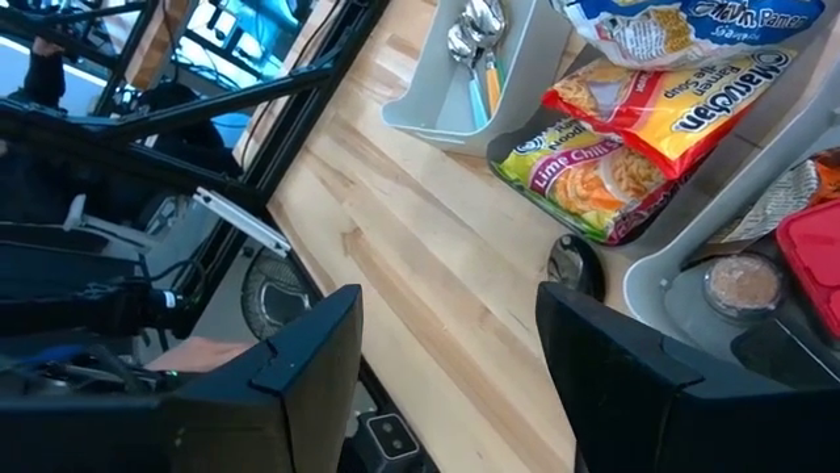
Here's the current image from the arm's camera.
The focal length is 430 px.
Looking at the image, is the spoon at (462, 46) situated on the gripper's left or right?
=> Right
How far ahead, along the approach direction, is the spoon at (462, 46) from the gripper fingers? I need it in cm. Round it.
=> 41 centimeters
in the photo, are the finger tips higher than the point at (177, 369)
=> Yes
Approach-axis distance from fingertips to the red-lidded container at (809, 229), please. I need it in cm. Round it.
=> 10 centimeters
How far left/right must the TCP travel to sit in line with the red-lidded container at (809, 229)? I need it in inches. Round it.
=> Right 7 inches
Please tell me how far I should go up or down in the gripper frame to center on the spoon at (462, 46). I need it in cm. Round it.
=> Up 8 centimeters
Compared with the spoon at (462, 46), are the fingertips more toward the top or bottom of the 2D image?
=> Bottom
